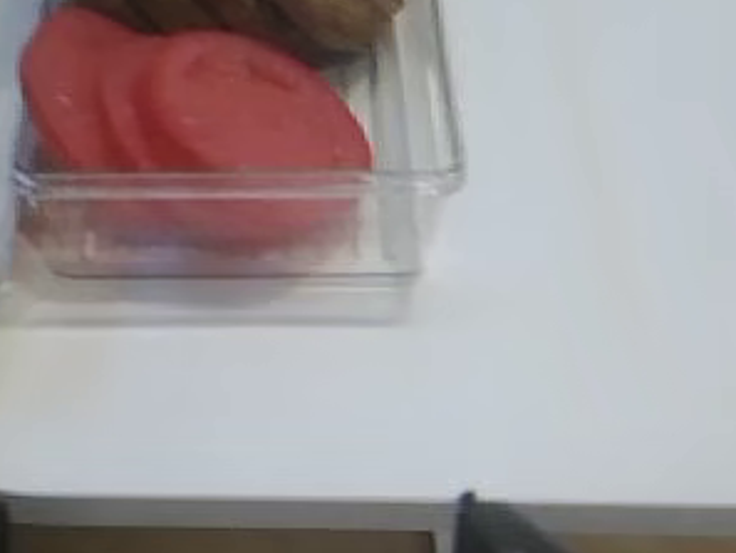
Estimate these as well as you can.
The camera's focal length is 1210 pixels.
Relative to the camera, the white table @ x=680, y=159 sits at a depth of 441 mm.
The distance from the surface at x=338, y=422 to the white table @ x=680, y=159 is 167 mm.
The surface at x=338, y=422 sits 355 mm from the camera.
